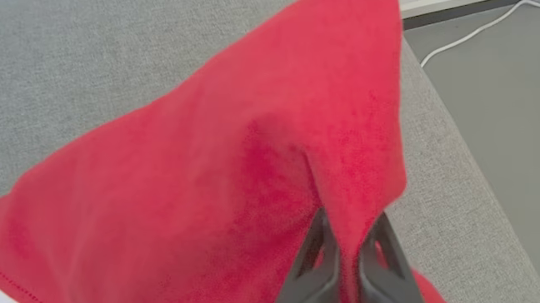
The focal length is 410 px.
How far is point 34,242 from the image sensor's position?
201 mm

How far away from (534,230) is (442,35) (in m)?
0.40

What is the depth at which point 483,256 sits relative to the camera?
10.48 inches

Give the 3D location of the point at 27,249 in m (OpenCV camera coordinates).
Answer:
(-0.103, 0.043, 0.201)

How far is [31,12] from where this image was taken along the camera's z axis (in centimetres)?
35.1

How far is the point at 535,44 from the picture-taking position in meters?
0.72

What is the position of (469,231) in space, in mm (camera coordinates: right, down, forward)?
(143, 58, 274)

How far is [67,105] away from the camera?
305 millimetres

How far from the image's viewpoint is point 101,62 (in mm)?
322

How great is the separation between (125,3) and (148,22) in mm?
28

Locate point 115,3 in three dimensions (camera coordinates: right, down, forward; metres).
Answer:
(-0.116, -0.114, 0.354)

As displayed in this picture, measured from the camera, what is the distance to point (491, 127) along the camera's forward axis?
2.176 feet

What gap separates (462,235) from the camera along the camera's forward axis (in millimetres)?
272

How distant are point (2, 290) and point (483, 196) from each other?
291 mm

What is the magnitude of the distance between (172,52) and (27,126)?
104 millimetres

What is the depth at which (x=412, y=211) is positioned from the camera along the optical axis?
0.28 meters
